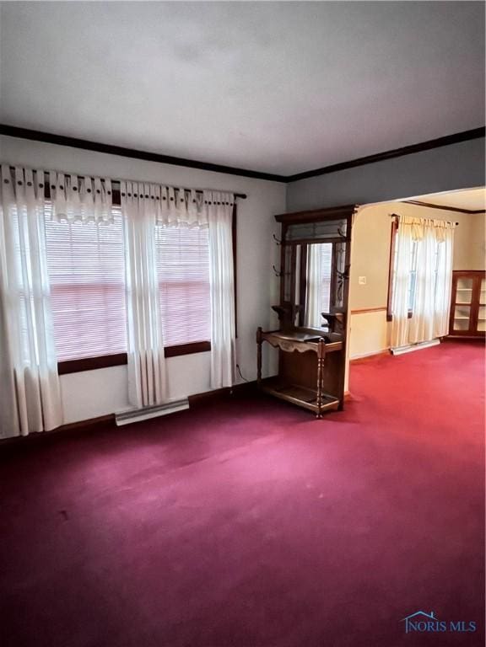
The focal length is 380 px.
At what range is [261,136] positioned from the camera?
116 inches

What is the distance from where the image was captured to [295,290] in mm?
4309

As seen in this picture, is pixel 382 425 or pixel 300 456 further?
pixel 382 425

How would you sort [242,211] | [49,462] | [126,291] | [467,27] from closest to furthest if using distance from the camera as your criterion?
[467,27] < [49,462] < [126,291] < [242,211]

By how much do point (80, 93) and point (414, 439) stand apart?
3.56 meters

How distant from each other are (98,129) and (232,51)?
1.48 m

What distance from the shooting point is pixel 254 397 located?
4.31 metres

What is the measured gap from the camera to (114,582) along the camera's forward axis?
1805mm

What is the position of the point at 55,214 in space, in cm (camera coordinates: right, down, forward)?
(-151, -88, 302)

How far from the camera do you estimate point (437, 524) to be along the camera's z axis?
219cm

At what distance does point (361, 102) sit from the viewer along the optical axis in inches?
91.2

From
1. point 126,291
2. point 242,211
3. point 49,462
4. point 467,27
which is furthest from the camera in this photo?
point 242,211

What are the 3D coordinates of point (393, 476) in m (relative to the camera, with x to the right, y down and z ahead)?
(1.08, 1.10, 2.69)

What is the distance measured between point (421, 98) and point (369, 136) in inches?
27.9

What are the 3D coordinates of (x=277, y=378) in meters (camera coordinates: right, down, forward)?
(0.42, 0.69, 4.66)

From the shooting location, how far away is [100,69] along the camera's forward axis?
194 centimetres

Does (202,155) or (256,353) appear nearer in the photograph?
(202,155)

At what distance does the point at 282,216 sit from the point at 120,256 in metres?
1.87

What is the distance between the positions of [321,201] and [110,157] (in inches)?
85.1

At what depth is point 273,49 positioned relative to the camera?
1.74 metres

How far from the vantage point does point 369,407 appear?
401 centimetres

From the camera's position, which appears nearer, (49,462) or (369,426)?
(49,462)

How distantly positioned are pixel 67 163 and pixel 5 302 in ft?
4.05
